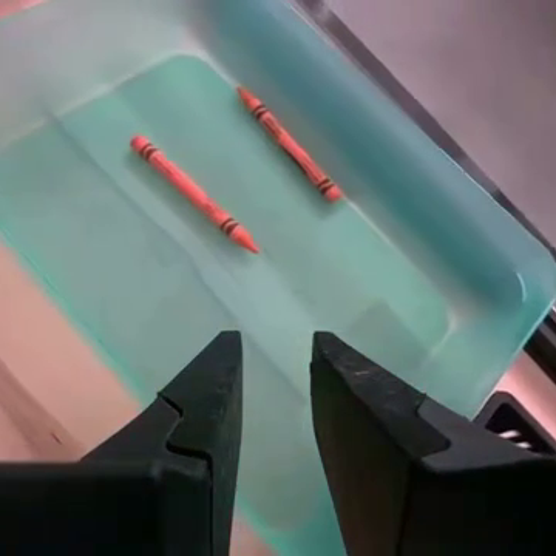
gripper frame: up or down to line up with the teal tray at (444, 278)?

Down

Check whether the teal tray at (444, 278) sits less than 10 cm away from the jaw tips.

No

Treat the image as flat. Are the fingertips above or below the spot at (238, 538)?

Above

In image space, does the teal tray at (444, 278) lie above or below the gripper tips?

Above

